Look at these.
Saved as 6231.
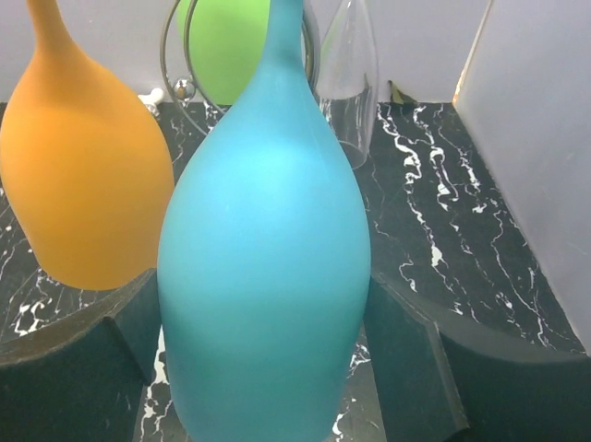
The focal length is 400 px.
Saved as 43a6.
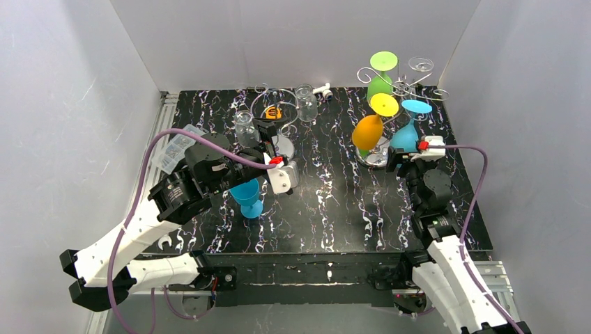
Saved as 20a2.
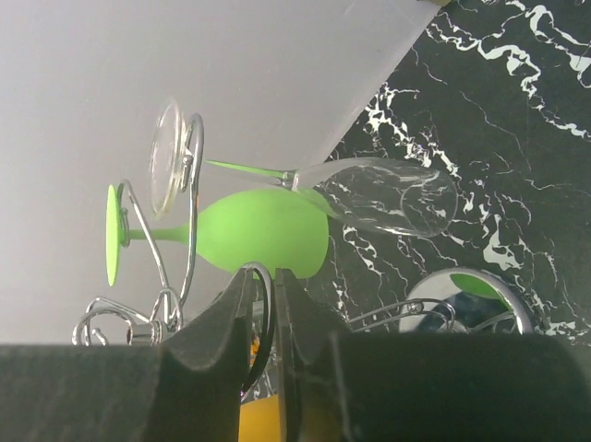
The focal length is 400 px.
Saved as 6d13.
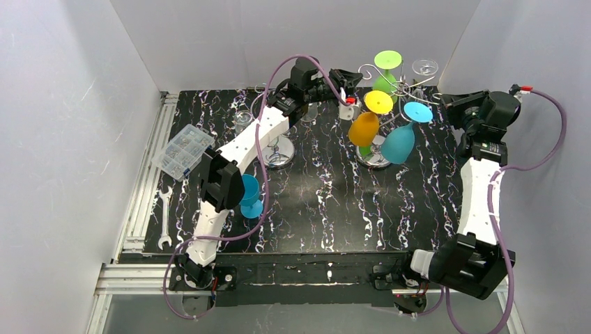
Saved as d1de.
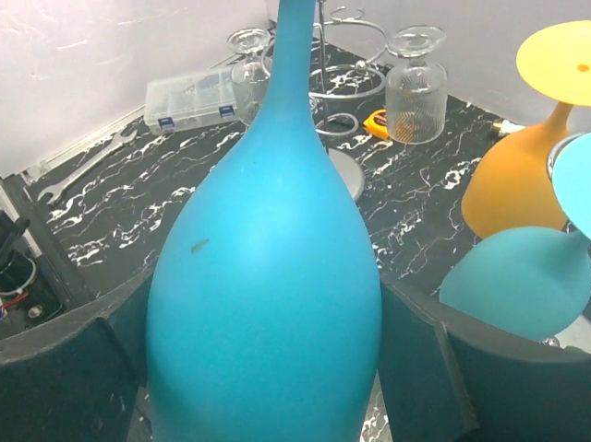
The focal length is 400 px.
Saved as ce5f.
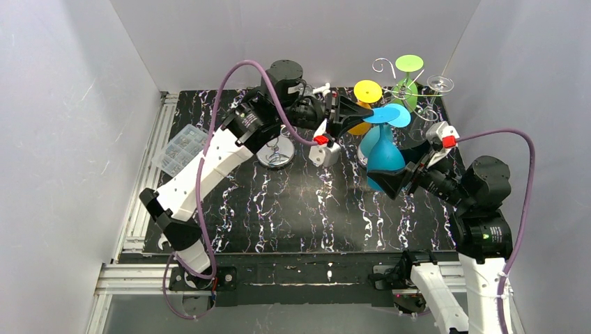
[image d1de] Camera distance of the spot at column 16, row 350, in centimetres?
Approximately 6.9 cm.
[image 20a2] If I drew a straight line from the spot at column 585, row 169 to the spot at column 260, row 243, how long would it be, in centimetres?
Approximately 29.1 cm.
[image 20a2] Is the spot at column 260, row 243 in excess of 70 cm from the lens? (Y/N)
N.
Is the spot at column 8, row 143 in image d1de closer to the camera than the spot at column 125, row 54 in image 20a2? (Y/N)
N.
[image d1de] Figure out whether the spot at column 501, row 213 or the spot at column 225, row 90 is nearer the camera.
The spot at column 501, row 213.
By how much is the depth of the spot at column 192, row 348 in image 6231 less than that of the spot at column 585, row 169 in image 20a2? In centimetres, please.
24.7 cm.
